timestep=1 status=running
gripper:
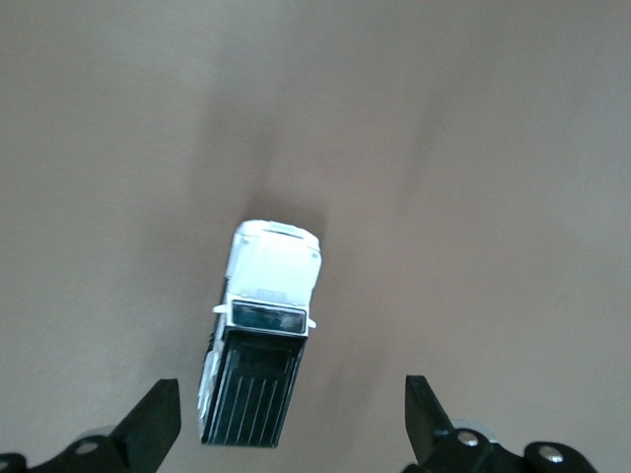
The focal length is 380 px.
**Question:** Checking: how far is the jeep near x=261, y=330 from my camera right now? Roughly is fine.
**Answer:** 19 centimetres

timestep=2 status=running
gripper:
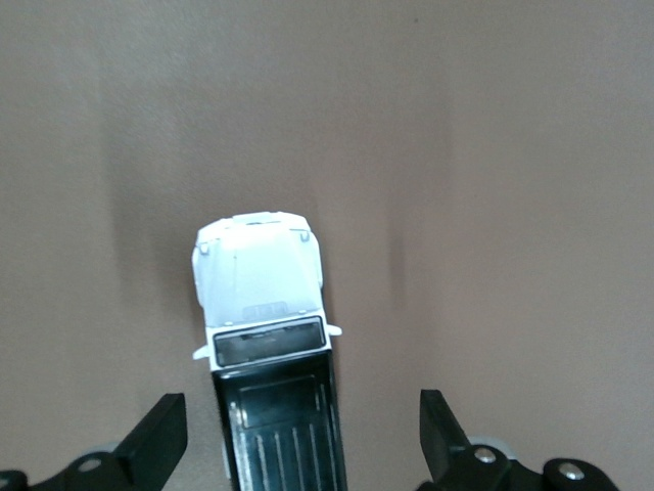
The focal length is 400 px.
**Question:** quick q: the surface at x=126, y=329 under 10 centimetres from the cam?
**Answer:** no

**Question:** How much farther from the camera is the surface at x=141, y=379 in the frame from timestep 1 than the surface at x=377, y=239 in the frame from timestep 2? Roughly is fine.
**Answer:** 4 centimetres

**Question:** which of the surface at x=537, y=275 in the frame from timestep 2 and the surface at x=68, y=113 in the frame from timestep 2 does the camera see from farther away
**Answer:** the surface at x=537, y=275 in the frame from timestep 2

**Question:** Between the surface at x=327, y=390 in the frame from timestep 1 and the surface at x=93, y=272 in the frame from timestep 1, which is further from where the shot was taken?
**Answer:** the surface at x=327, y=390 in the frame from timestep 1

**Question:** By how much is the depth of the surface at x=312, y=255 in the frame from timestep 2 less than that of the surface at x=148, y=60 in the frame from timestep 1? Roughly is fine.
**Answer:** 3 centimetres

